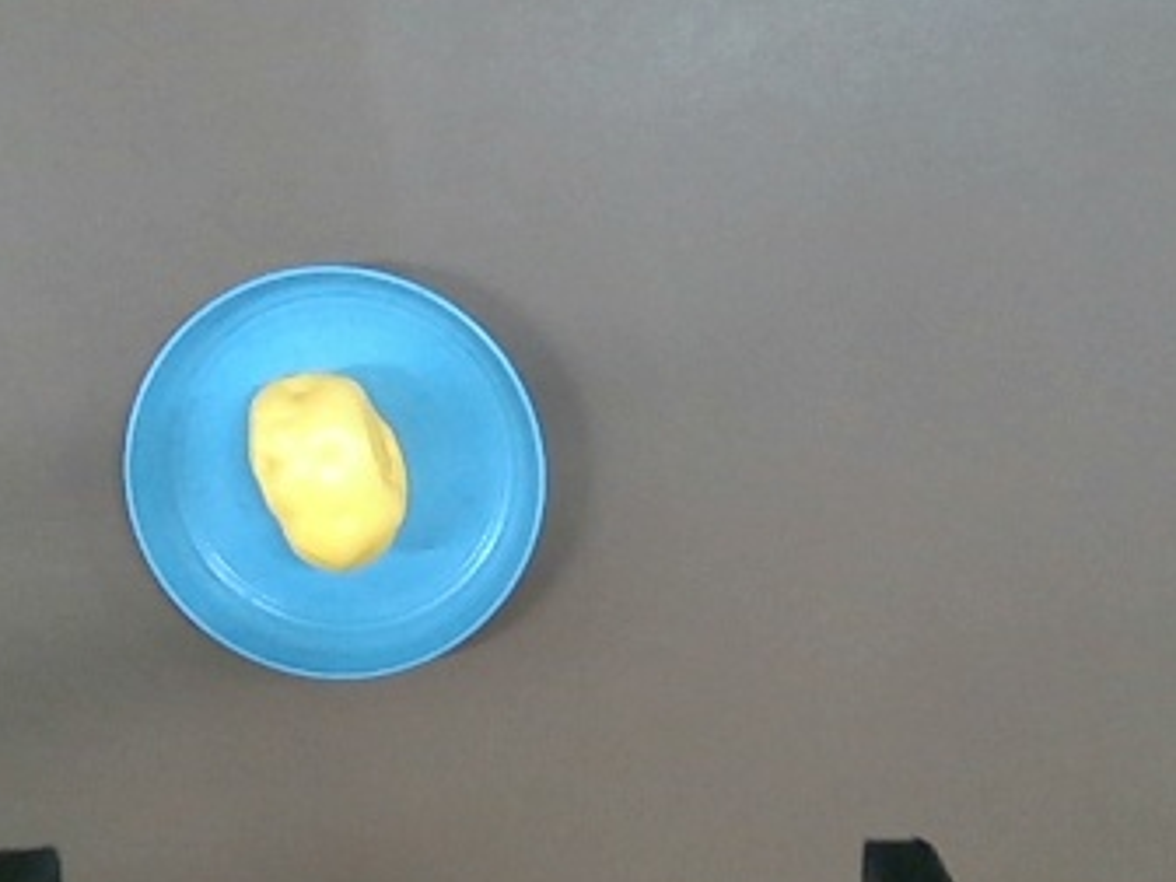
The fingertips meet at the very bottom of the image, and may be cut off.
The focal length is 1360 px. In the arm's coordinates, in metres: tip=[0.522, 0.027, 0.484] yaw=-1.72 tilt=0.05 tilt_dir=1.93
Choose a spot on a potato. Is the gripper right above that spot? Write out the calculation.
Potato: pixel (330, 470)
Where the gripper would land: (570, 354)
Offset right in the image ≈ -0.103 m
Offset up in the image ≈ -0.041 m
Image right, in the arm's axes = (cos(yaw), sin(yaw)) = (cos(-1.72), sin(-1.72)) = (-0.149, -0.989)
Image up, in the arm's axes = (-sin(yaw), cos(yaw)) = (0.989, -0.149)
Move = offset right × image right + offset up × image up = -0.103 × (-0.149, -0.989) + (-0.041) × (0.989, -0.149) = (-0.025, 0.108) m
New position = tip + move = (0.522, 0.027) + (-0.025, 0.108) = (0.497, 0.135) m
Distance to move = √((-0.025)² + 0.108²) = 0.111 m
Lined up (within 0.02 m)? 0.111 ≥ 0.02, so no
